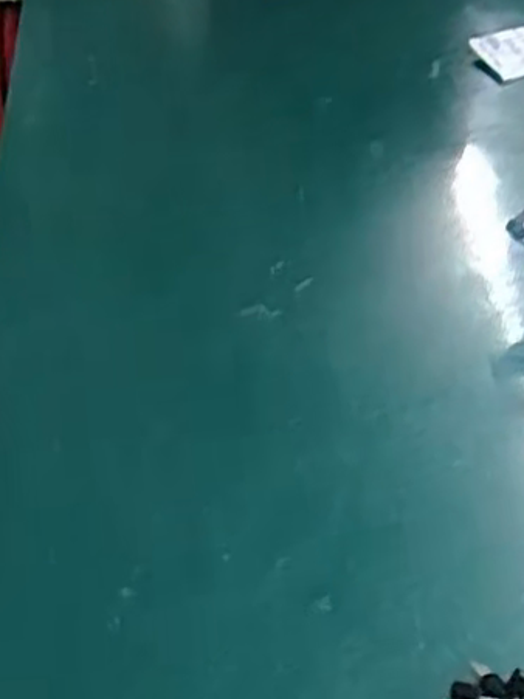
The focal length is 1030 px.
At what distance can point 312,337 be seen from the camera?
34.3 cm

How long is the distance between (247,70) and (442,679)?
54.5 centimetres

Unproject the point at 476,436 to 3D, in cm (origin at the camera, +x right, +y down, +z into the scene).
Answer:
(6.3, 2.6, 29.6)

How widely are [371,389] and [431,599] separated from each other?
0.258 feet

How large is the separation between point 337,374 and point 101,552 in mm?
95

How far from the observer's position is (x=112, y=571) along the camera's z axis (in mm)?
272

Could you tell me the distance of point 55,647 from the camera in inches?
10.14

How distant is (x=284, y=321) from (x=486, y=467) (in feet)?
0.30

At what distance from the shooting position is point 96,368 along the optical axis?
33.6cm

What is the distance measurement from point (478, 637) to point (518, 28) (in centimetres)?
31.1

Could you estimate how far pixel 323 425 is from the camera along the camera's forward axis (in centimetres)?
30.7

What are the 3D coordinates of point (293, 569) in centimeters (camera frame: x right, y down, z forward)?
(0.8, 5.8, 26.8)

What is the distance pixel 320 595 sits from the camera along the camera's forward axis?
261 millimetres

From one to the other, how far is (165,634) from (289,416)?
0.08 meters

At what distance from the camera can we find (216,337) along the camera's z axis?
1.129 feet

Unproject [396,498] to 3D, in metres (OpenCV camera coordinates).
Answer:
(0.038, 0.042, 0.284)

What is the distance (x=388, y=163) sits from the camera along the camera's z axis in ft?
1.34

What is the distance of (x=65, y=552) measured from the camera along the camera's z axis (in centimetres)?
28.1
